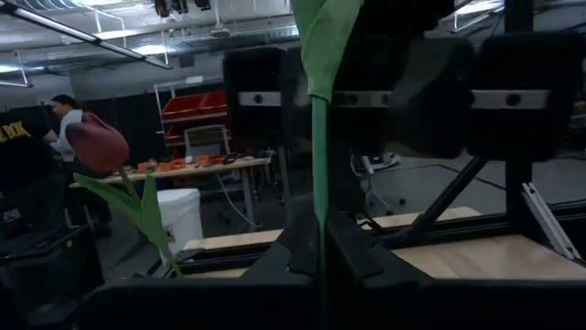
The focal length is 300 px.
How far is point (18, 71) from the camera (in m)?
4.226
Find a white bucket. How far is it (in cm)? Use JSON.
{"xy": [178, 200], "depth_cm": 224.2}
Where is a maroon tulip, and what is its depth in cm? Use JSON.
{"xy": [98, 143], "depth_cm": 22.2}
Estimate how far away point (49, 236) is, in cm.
191.6
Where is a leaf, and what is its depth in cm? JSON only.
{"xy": [119, 200], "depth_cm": 25.3}
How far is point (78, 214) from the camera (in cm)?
284.8
